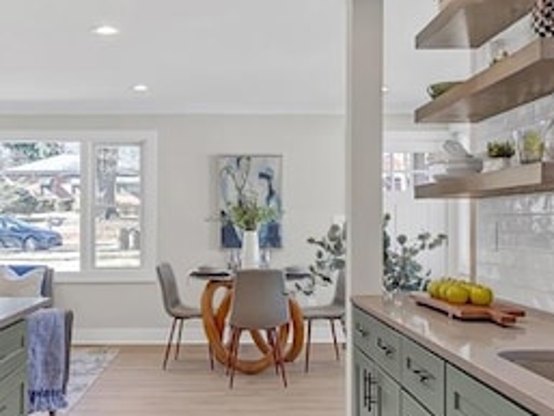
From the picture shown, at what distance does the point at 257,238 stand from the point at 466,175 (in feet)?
12.9

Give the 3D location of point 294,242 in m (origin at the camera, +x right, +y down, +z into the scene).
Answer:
(0.16, 0.37, 7.46)

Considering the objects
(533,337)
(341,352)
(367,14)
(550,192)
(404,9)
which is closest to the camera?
(533,337)

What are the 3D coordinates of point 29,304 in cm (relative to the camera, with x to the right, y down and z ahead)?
(-102, 40, 279)

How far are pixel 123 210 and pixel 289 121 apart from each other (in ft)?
6.47

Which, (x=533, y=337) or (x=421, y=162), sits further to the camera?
(x=421, y=162)

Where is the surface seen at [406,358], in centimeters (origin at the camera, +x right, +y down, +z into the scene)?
(43, 51, 242)

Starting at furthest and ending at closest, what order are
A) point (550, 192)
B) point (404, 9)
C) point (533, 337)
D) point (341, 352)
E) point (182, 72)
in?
1. point (341, 352)
2. point (182, 72)
3. point (404, 9)
4. point (550, 192)
5. point (533, 337)

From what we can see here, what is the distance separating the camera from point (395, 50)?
5120mm

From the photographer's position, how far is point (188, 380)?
5.55m

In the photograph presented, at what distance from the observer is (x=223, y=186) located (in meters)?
7.35

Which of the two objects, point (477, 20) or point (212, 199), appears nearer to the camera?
point (477, 20)

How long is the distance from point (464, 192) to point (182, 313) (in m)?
3.61

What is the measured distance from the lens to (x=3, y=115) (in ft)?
23.4

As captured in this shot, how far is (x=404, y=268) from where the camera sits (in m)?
6.10

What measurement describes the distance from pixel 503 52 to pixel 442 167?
52cm

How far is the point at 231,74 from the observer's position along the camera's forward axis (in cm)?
581

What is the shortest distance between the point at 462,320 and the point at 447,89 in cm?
122

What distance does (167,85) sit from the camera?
6.21m

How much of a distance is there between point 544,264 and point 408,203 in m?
4.68

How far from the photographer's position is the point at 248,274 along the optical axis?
5.47 m

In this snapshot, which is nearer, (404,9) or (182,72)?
(404,9)

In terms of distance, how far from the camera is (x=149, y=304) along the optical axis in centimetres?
725
